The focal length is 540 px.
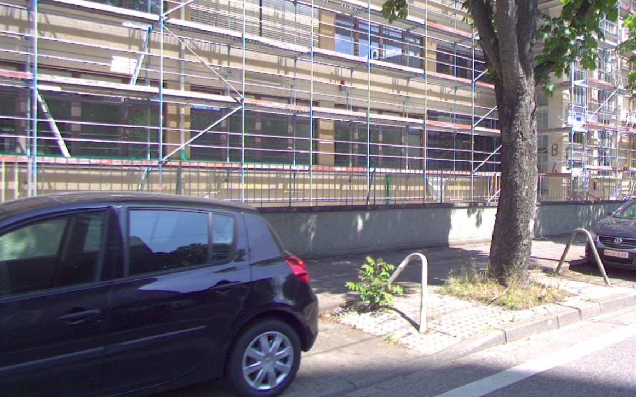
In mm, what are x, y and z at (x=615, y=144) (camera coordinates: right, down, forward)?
(16299, -2834, 28233)

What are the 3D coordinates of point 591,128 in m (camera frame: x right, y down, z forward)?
(14.04, -3.45, 26.56)

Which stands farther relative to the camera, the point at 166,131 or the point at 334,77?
the point at 334,77

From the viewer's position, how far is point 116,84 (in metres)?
15.4

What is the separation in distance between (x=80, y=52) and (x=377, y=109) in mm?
11469

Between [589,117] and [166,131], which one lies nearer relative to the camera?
[166,131]

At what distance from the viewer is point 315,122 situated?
831 inches

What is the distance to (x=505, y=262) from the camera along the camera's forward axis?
7.09 metres

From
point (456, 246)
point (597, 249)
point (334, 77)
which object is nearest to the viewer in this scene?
point (597, 249)

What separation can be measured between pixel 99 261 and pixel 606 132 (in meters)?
28.1

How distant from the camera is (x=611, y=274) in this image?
29.7ft

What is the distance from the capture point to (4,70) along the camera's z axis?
13.9m

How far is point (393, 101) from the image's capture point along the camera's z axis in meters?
23.1

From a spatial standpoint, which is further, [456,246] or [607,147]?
[607,147]

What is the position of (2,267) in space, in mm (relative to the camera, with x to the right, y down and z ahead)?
(-2402, 505, 4477)

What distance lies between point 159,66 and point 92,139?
22.6ft

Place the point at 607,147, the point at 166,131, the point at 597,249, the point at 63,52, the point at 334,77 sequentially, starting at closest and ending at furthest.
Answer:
the point at 597,249
the point at 63,52
the point at 166,131
the point at 334,77
the point at 607,147

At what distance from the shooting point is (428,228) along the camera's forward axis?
11.8m

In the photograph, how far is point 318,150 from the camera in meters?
21.2

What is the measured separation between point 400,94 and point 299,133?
4597 millimetres

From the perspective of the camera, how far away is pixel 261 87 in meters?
19.5

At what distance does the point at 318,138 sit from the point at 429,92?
6412 millimetres

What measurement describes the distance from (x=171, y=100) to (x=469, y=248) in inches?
404
